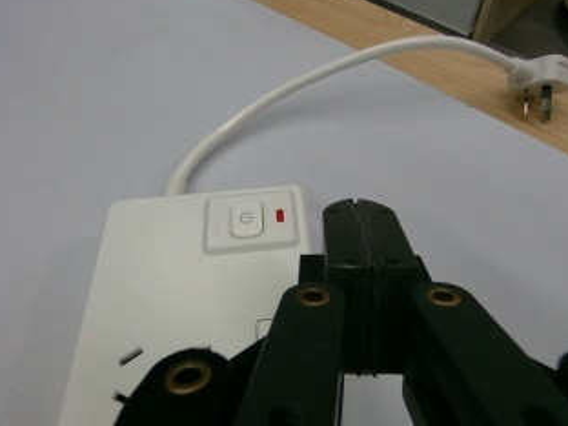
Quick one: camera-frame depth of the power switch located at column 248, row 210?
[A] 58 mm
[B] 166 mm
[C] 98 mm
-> [B]
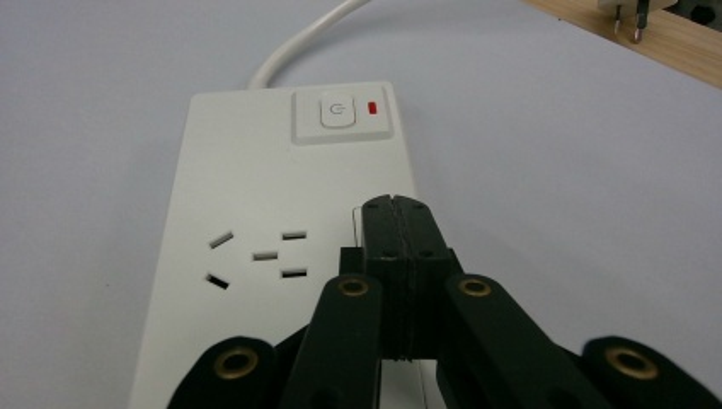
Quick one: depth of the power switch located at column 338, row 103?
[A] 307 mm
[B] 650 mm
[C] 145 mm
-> [C]
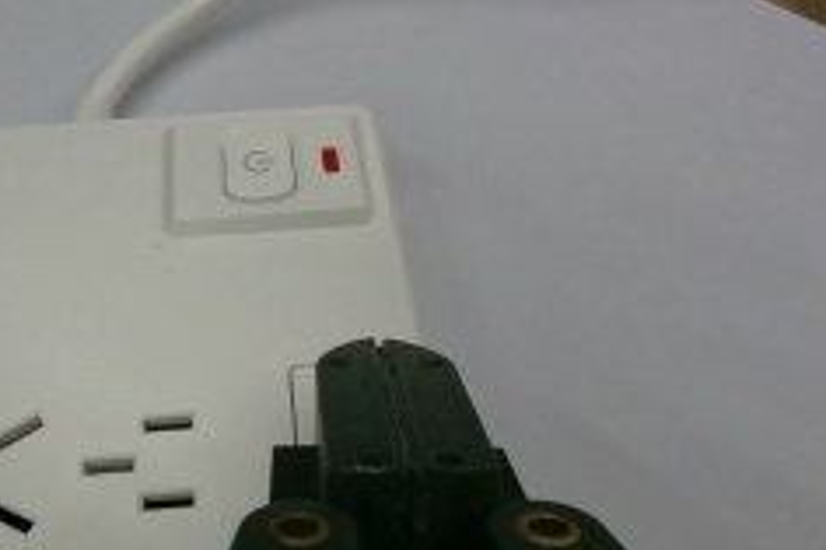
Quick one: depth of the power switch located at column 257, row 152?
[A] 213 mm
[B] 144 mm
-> [B]
